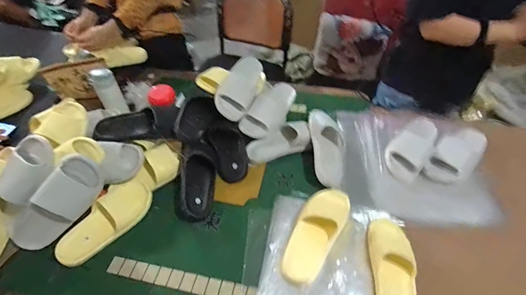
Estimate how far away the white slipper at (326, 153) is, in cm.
86.9
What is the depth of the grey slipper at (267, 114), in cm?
99.4
